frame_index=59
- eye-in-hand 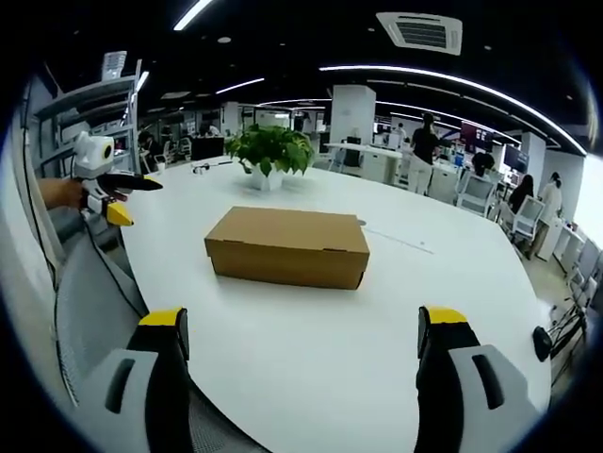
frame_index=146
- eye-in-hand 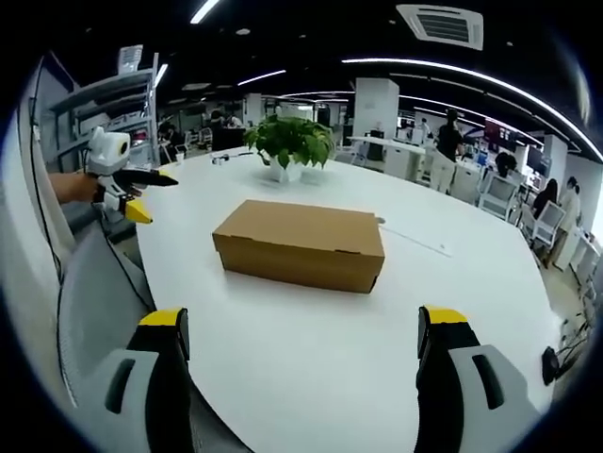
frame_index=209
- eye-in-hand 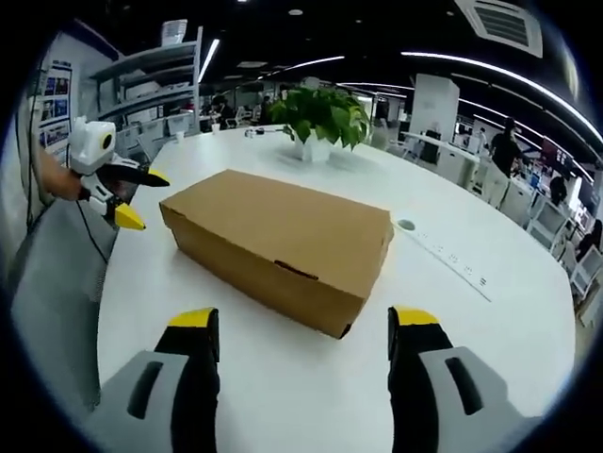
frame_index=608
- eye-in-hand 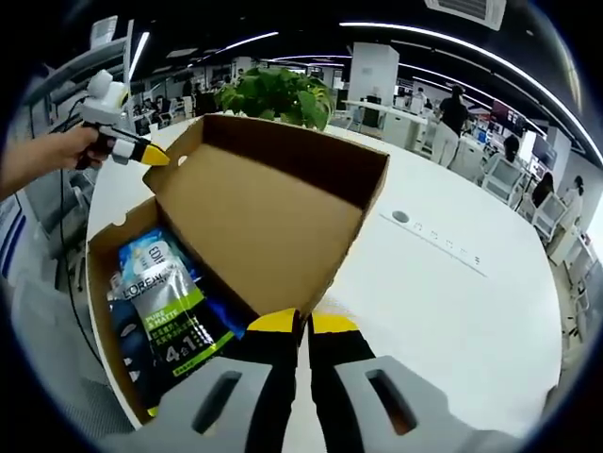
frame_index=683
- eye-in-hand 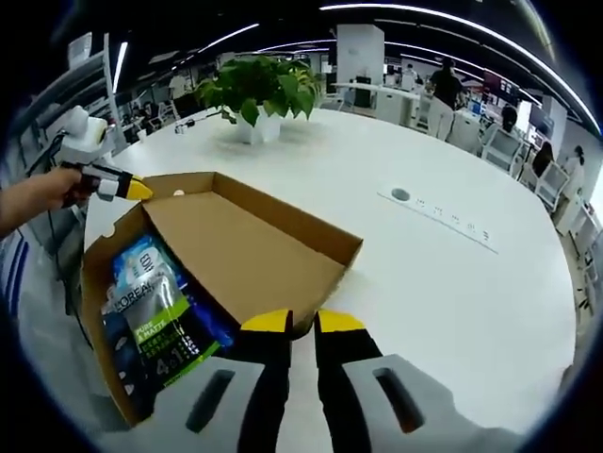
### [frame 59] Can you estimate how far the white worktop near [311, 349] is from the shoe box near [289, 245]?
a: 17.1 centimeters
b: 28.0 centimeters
a

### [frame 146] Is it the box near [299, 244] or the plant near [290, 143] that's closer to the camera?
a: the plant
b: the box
b

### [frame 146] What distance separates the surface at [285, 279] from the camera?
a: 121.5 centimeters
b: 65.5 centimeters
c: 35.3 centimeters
c

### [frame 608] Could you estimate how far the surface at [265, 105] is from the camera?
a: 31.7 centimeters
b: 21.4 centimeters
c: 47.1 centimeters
c

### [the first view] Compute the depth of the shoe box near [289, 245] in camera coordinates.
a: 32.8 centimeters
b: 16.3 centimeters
a

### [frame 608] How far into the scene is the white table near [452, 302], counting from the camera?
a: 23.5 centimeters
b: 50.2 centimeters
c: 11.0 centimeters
a

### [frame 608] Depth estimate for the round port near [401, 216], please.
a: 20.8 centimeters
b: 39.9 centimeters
b

